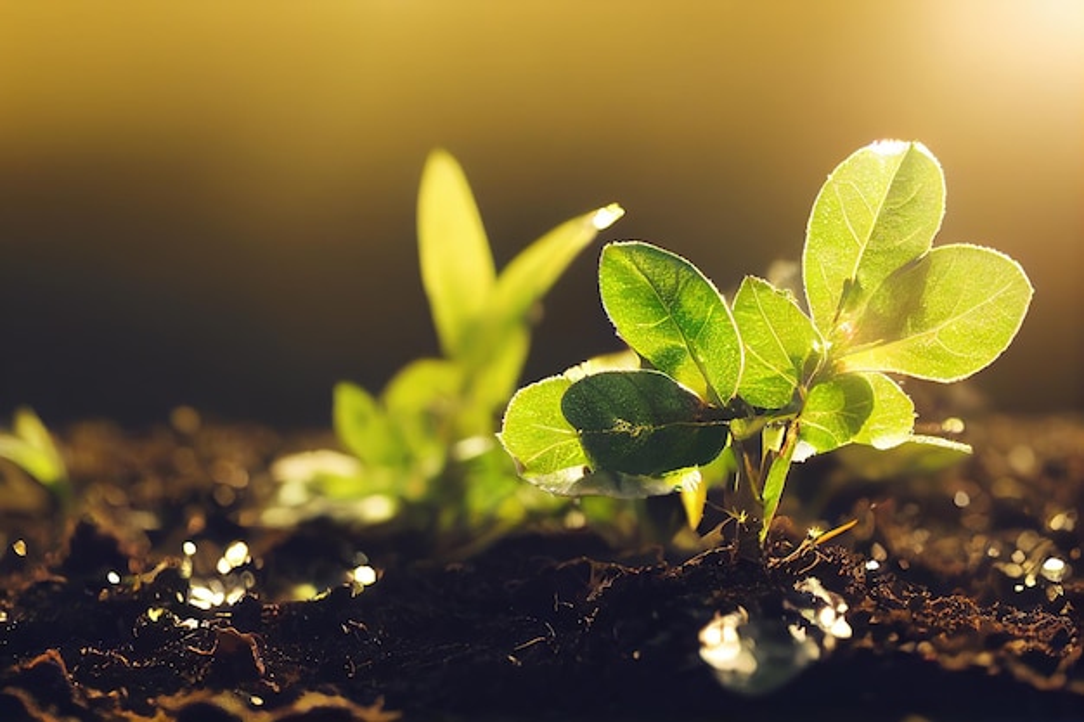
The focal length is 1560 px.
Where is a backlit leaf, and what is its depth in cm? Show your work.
Location: (452, 251)
Edges: (442, 151), (463, 352)
Size in pixels = sqrt((463 - 442)^2 + (352 - 151)^2) = 202 px
Physical size ≈ 3.0 cm
Depth = focal length * physical size / size in pixels = 1560 * 3.0 / 202 = 23.2 cm
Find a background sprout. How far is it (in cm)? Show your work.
Location: (442, 393)
Edges: (383, 518), (594, 210)
Size in pixels = sqrt((594 - 383)^2 + (518 - 210)^2) = 373 px
Physical size ≈ 5.5 cm
Depth = focal length * physical size / size in pixels = 1560 * 5.5 / 373 = 23.0 cm
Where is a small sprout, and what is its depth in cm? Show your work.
Location: (776, 354)
Edges: (522, 473), (1005, 255)
Size in pixels = sqrt((1005 - 522)^2 + (473 - 255)^2) = 530 px
Physical size ≈ 5.8 cm
Depth = focal length * physical size / size in pixels = 1560 * 5.8 / 530 = 17.1 cm
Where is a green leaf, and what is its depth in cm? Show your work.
Location: (518, 307)
Edges: (471, 400), (610, 205)
Size in pixels = sqrt((610 - 471)^2 + (400 - 205)^2) = 239 px
Physical size ≈ 3.5 cm
Depth = focal length * physical size / size in pixels = 1560 * 3.5 / 239 = 22.8 cm
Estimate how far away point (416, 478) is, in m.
0.23
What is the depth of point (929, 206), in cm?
16.9
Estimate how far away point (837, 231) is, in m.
0.17
